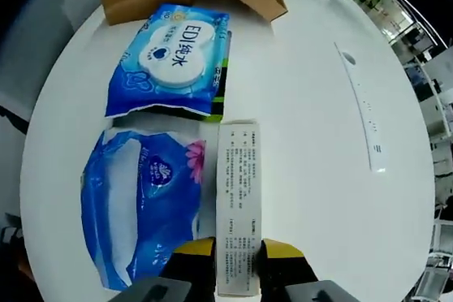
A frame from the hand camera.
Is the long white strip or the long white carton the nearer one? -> long white carton
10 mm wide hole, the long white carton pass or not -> no
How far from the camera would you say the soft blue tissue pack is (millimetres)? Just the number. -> 84
